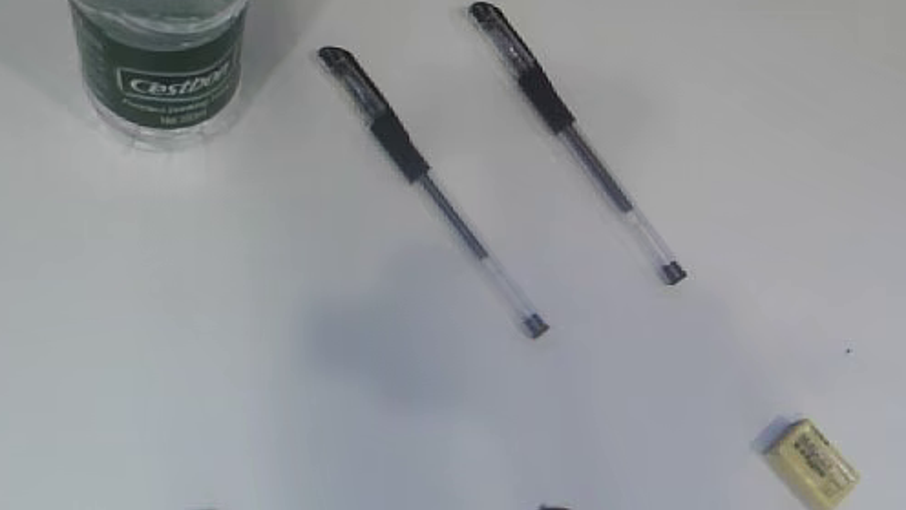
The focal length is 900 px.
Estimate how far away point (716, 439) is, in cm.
37.3
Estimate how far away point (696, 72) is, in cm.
41.5
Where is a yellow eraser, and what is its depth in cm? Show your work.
Position in the image: (804, 457)
Opposite edges: (783, 435), (841, 498)
Apparent size = √((841 - 783)² + (498 - 435)²) = 86 px
Real size ≈ 3.3 cm
Distance from the camera = focal length × real size / apparent size = 900 × 3.3 / 86 = 34.5 cm
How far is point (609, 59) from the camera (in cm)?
40.9
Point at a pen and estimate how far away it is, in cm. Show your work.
Position in the image: (488, 15)
Opposite edges: (477, 2), (675, 282)
Apparent size = √((675 - 477)² + (282 - 2)²) = 343 px
Real size ≈ 15.0 cm
Distance from the camera = focal length × real size / apparent size = 900 × 15.0 / 343 = 39.4 cm
